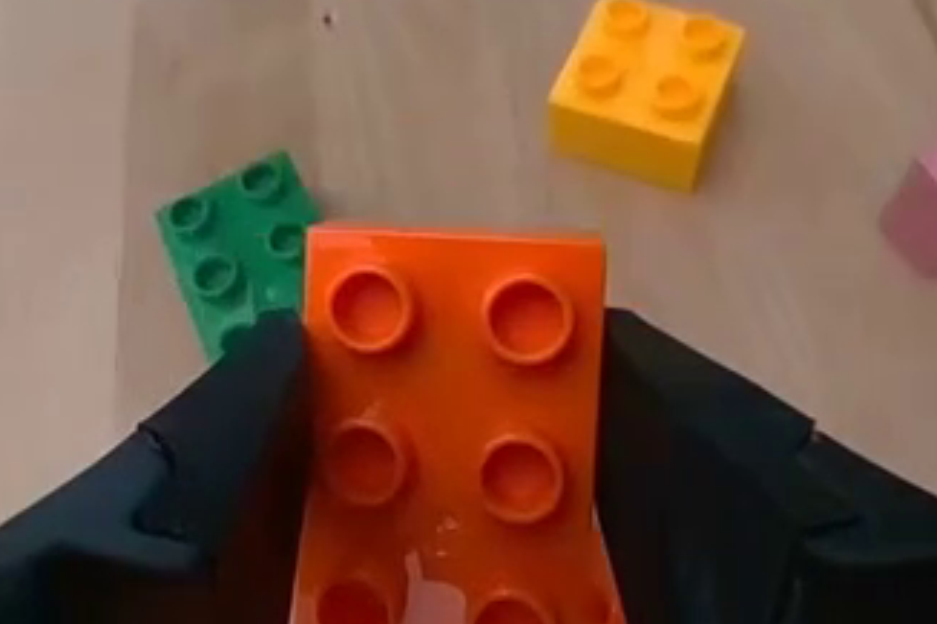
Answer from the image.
Input: Would a 6 cm slot accommodate the yellow square block near <645, 90> widthwise?
Output: Yes.
Input: which is nearer, the small green block near <234, 234> or the orange studded block near <452, 432>
Output: The orange studded block.
